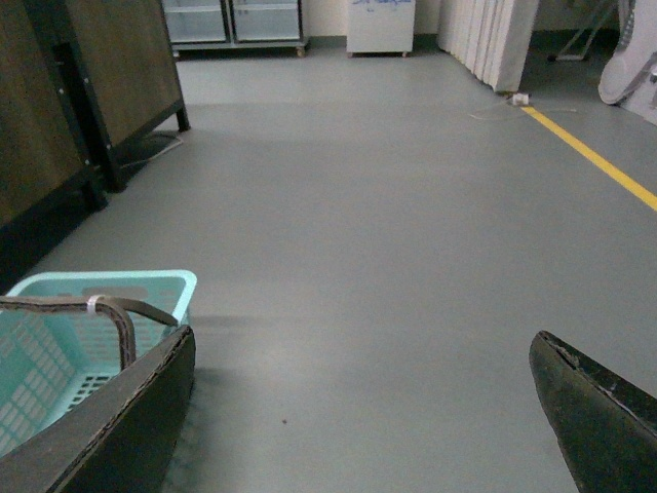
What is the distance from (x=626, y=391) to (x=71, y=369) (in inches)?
32.05

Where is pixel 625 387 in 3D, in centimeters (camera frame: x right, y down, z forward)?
(5.6, 2.6, 7.6)

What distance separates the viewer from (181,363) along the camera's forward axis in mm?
89

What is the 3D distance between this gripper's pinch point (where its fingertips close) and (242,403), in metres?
0.653

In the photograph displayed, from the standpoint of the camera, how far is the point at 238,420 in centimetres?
66.4

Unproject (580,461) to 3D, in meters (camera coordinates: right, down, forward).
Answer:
(0.051, 0.043, 0.082)

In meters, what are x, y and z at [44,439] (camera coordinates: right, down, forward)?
(-0.045, 0.030, 0.064)

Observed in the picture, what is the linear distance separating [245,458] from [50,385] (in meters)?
0.341

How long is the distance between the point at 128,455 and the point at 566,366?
0.088 m

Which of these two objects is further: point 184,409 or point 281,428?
point 281,428

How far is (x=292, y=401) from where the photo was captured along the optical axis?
2.266ft

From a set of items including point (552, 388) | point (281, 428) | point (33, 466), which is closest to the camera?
point (33, 466)

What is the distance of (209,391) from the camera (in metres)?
0.715

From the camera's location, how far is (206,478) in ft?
1.923

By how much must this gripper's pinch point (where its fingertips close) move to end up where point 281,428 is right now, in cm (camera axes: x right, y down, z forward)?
(-8.3, 26.0, 54.9)

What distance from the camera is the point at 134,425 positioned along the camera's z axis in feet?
0.239

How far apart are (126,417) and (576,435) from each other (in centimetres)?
8.7

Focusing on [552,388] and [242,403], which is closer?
[552,388]

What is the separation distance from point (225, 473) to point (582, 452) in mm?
619

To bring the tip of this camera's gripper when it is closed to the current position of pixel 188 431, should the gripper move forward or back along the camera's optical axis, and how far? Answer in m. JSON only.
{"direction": "forward", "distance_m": 0.549}

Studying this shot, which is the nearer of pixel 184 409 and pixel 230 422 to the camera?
pixel 184 409

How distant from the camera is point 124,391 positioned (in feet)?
0.241

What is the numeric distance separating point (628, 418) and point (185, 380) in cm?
8.7

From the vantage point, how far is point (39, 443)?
0.063 m

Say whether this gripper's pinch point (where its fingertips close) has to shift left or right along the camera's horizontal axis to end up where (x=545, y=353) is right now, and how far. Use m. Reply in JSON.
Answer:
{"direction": "right", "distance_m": 0.042}

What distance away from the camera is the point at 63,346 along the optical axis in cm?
67.7

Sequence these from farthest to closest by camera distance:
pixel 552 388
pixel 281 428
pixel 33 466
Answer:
pixel 281 428 > pixel 552 388 > pixel 33 466
